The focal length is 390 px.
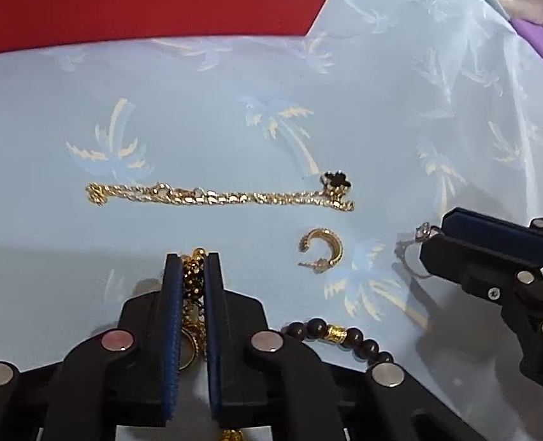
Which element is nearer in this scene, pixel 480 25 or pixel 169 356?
pixel 169 356

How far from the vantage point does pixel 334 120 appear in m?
0.216

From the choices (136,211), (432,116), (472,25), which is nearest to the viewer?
(136,211)

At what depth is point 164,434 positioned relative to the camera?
0.110 meters

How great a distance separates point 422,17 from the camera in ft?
1.033

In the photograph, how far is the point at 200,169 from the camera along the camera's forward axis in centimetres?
17.1

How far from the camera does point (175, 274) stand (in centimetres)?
10.3

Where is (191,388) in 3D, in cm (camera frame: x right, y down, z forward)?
(-2.4, 5.7, 12.1)

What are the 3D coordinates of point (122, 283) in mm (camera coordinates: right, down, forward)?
(-53, 24, 133)

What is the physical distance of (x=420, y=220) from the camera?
0.193m

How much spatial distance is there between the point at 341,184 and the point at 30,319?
0.148m

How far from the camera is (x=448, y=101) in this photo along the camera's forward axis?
266mm

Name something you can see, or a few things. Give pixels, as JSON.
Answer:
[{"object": "gold bead chain", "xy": [192, 269]}]

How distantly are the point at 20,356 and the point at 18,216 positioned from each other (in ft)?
0.190

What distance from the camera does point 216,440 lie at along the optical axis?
0.114 metres

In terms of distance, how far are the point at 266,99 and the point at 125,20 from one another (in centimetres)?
9.4

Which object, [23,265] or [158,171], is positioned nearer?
[23,265]

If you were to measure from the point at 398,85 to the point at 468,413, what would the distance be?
21.1 cm
